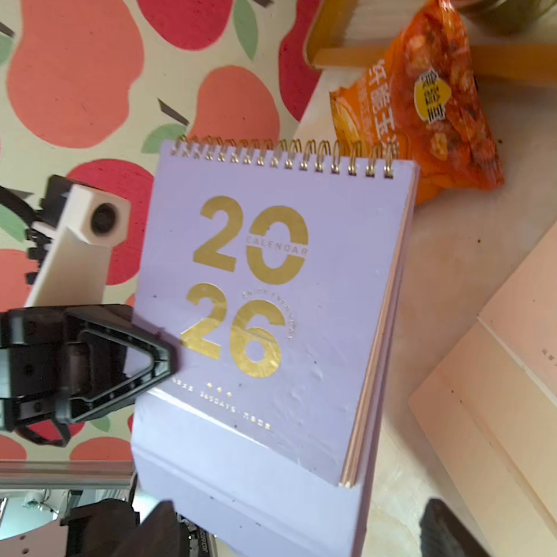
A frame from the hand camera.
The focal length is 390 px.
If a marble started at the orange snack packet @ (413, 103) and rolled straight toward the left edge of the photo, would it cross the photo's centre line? Yes
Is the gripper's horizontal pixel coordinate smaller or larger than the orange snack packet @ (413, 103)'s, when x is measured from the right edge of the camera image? Larger
